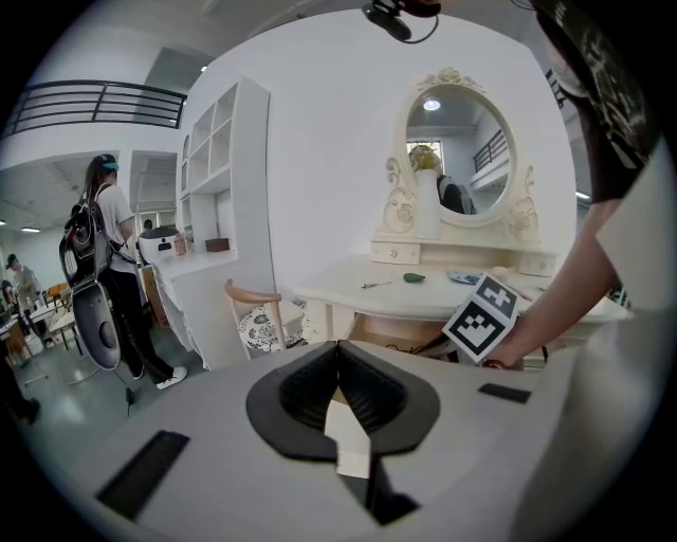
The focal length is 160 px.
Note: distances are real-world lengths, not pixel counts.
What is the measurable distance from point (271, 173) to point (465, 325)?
1.11 m

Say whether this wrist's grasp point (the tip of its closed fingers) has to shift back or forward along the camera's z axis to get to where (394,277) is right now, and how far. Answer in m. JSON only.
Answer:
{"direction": "forward", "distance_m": 0.302}

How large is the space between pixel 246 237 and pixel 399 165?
84.2cm

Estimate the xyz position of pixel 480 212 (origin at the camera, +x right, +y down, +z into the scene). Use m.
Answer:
(0.569, -0.219, 0.488)

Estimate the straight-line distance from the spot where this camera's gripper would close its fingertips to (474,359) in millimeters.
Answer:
160

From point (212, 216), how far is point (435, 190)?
1626 millimetres

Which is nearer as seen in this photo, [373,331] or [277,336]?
[373,331]

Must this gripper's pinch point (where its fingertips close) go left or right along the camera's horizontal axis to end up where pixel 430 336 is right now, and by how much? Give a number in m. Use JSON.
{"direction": "right", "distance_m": 0.219}

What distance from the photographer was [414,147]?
1.489 ft

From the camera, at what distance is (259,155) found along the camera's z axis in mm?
800

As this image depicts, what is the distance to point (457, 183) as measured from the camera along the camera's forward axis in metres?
0.51

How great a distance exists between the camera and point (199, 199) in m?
1.03

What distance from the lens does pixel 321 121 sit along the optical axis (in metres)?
0.65

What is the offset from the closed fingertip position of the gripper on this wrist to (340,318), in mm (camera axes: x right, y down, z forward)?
(-1, 74, 280)

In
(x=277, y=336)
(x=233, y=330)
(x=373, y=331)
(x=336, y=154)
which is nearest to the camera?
(x=373, y=331)

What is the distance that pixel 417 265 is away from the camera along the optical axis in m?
0.52

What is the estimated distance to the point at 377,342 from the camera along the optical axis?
0.36 m

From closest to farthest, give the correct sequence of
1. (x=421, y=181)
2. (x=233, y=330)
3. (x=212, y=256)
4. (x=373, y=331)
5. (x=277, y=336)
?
(x=373, y=331) → (x=421, y=181) → (x=277, y=336) → (x=233, y=330) → (x=212, y=256)

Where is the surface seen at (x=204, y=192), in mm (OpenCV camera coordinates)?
(-1076, -613, 1005)

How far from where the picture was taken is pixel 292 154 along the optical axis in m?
0.77

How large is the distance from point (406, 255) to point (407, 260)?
0.062ft

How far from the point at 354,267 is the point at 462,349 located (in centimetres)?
39.6

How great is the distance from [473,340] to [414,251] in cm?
41.4

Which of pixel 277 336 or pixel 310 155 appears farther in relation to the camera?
pixel 310 155

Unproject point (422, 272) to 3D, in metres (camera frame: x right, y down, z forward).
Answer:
(0.253, 0.015, 0.439)

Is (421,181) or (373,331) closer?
(373,331)

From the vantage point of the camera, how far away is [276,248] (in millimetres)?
979
